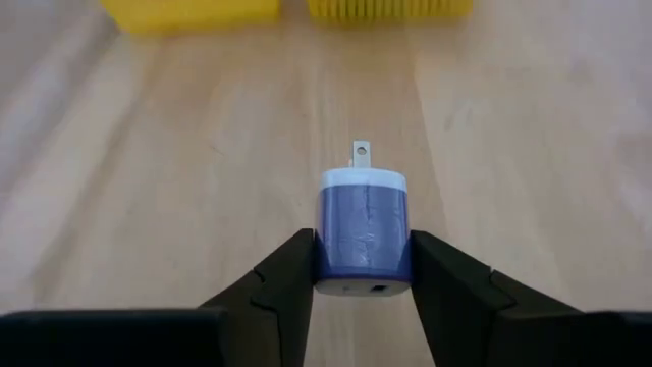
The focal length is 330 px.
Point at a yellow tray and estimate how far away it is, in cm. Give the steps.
Location: (141, 15)
Edge pixels: (112, 16), (276, 16)
Span in pixels = 276 - 112 = 164 px
Physical span: about 12.3 cm
Depth = focal length * physical span / span in pixels = 330 * 12.3 / 164 = 24.8 cm
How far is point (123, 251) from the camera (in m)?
0.158
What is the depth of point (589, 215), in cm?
16.2
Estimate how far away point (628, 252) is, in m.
0.151
